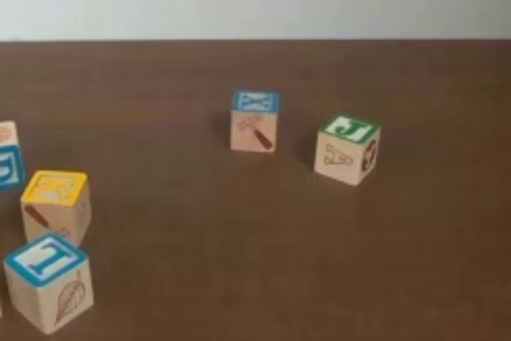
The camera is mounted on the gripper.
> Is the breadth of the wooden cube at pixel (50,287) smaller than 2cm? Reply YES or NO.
NO
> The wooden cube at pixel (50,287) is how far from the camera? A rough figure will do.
31cm
